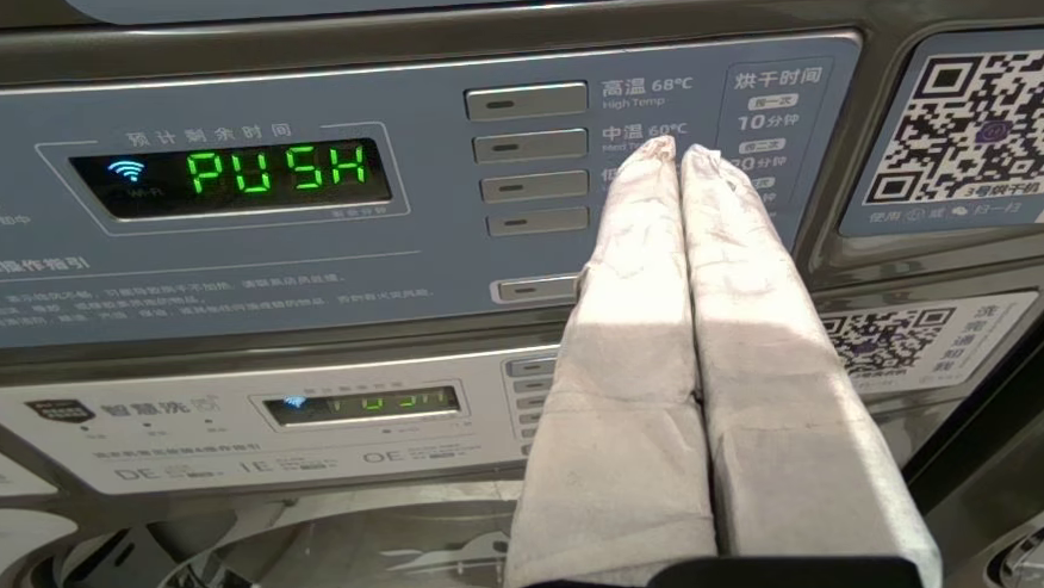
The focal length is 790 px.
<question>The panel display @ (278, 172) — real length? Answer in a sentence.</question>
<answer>The overall length of the panel display @ (278, 172) works out to 2.8 inches.</answer>
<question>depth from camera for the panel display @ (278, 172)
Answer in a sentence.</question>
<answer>The depth of the panel display @ (278, 172) is 7.5 inches.</answer>
